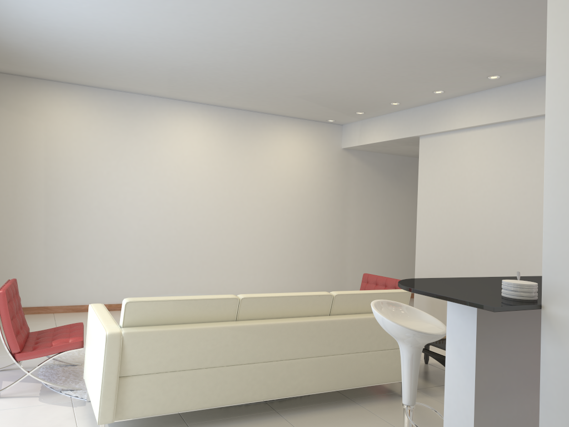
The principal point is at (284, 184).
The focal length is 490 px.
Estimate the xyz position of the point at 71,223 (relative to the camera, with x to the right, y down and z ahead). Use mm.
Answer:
(-2973, 549, 6864)

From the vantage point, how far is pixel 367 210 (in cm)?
921

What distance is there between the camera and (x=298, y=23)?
4.33 metres

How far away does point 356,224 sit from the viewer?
9.08 m

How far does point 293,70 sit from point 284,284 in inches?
158

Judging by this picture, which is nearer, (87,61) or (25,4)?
(25,4)

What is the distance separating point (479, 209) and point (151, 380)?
4629 millimetres

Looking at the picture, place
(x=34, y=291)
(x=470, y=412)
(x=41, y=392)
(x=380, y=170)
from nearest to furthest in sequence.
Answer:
(x=470, y=412) < (x=41, y=392) < (x=34, y=291) < (x=380, y=170)

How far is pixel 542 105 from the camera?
548 cm

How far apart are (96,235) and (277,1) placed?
181 inches

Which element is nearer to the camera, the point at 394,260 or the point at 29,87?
the point at 29,87

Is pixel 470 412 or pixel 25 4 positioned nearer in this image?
pixel 470 412

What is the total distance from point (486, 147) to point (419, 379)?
3.05 meters

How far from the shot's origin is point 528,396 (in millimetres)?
2528

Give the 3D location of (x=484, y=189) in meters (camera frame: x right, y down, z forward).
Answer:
(2.52, 0.07, 6.20)

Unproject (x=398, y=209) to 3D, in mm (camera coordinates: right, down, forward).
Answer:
(2204, 493, 9541)

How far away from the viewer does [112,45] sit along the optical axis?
5207 mm

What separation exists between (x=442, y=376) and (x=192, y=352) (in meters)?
2.78

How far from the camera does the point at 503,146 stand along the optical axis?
5.99 metres

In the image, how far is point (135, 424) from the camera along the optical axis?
3.42m

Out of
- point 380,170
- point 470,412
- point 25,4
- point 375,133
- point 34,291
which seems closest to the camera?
point 470,412

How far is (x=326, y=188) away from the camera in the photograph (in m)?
8.80

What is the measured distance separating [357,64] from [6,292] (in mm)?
4000
